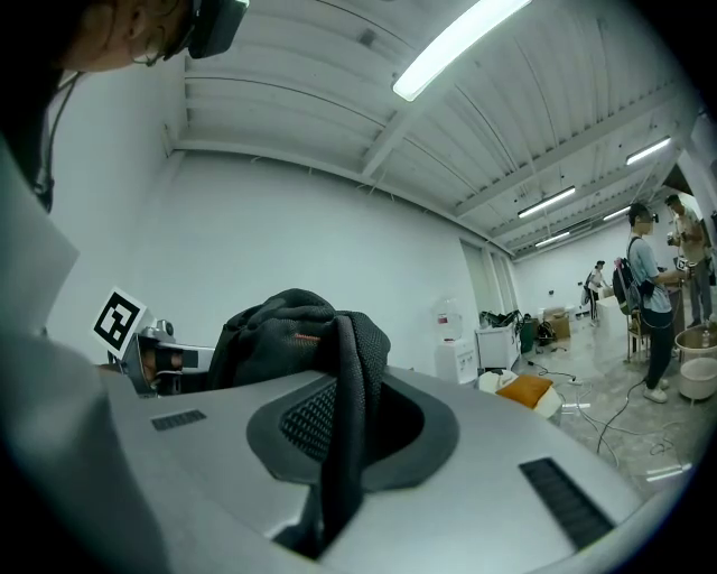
Q1. Is the separation between point (295, 281) and the camera under 9 feet? Return JSON.
A1. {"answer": true}

Q2. Which one is less deep in the scene, point (214, 302) or point (469, 249)? Return JSON.
A2. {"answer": "point (214, 302)"}

Q3. how far away is point (305, 211) from the camera in this shot
I need it in feet. Round it. Return JSON.
A3. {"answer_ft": 5}

Q4. Depth to point (231, 279), please. I need it in feet. Round it. Return JSON.
A4. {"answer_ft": 3}

Q5. Estimate the camera's range to point (286, 212). I need it in feet. Round it. Return JSON.
A5. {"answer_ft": 4}

